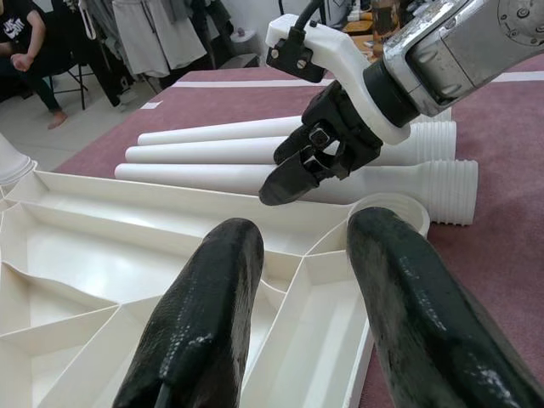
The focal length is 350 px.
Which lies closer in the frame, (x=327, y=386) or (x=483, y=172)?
(x=327, y=386)

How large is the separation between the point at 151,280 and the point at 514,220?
0.30 m

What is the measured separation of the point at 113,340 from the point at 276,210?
0.504ft

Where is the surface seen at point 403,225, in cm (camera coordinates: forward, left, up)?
(8.2, -3.0, -0.5)

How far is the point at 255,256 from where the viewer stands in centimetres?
9.4

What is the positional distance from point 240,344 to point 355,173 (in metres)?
0.23

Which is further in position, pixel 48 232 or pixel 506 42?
pixel 48 232

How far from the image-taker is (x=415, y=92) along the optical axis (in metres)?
0.20

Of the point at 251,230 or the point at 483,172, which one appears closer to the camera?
the point at 251,230

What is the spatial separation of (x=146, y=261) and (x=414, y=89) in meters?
0.27

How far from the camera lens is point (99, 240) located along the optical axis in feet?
1.21

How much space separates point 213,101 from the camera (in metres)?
0.61

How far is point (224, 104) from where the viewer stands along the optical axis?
0.58 m

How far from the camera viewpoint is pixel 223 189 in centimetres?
36.2

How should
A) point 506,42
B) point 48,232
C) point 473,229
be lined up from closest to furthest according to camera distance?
point 506,42 < point 473,229 < point 48,232

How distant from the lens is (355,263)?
0.10 meters

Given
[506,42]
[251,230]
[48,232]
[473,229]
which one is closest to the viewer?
[251,230]

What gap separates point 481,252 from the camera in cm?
25.0

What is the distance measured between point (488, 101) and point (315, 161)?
0.28 metres

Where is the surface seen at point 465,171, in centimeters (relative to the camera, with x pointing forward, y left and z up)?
(25.5, -14.0, 2.4)

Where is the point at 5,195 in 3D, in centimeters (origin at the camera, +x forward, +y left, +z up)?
(43.8, 34.5, 1.2)

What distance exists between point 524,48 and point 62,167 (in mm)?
647

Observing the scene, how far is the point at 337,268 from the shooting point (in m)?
0.24
